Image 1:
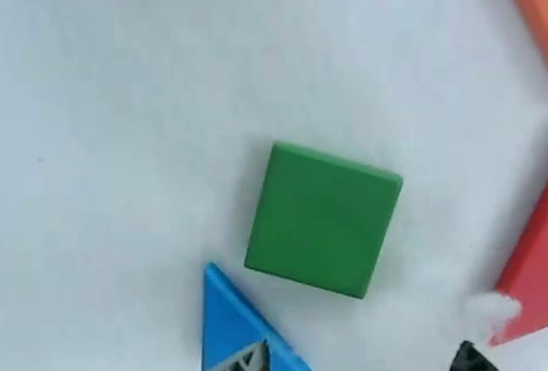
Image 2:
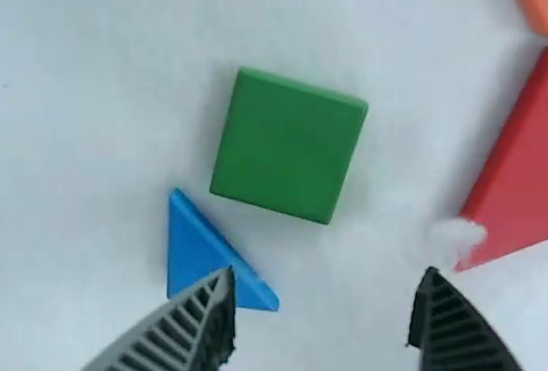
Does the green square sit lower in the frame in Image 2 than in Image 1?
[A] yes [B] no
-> B
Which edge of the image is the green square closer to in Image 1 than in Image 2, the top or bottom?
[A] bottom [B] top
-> A
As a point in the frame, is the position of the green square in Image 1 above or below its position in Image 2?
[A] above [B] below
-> B
